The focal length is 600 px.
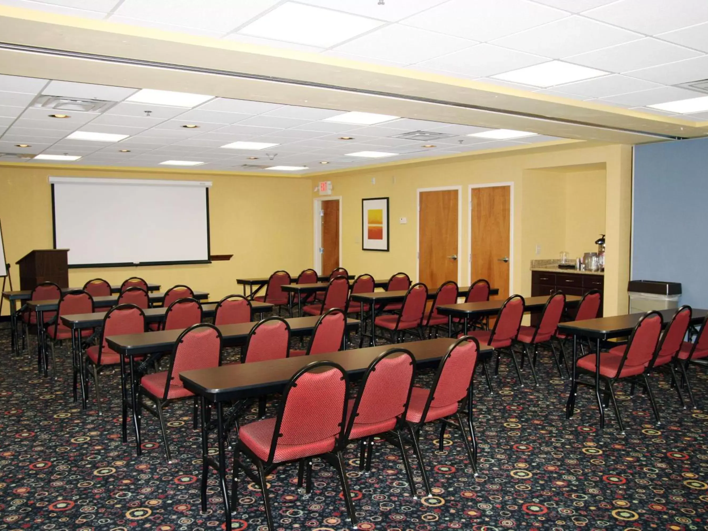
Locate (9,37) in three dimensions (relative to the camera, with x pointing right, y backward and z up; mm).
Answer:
(-1935, -3339, 1280)

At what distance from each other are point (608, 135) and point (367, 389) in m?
5.19

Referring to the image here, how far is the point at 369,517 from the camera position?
3223 millimetres

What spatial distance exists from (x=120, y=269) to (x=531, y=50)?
9.57 m

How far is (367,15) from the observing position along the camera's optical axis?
3.21 metres

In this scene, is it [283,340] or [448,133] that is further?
[448,133]

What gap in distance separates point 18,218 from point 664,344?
1020 centimetres

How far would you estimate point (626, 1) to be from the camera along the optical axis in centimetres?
304

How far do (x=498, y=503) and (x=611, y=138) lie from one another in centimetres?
521

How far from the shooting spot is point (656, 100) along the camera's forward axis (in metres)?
5.33

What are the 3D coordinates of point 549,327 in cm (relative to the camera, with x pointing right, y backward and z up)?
(199, -610, -63)

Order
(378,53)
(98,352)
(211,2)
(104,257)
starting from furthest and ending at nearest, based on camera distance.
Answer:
1. (104,257)
2. (98,352)
3. (378,53)
4. (211,2)

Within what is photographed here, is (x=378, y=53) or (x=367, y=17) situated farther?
(x=378, y=53)

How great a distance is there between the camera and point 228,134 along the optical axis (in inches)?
282

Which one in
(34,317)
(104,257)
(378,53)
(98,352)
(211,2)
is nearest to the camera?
(211,2)

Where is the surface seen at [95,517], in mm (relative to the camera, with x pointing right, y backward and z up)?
(-1390, -3207, -1359)

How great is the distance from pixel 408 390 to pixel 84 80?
3.15m

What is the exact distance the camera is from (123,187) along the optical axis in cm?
1134

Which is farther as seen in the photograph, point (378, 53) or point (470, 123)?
point (470, 123)

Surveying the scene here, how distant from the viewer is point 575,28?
3427 millimetres

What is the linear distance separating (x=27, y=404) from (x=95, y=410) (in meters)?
0.72

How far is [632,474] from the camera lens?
149 inches

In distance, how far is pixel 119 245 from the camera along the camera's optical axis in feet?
37.2
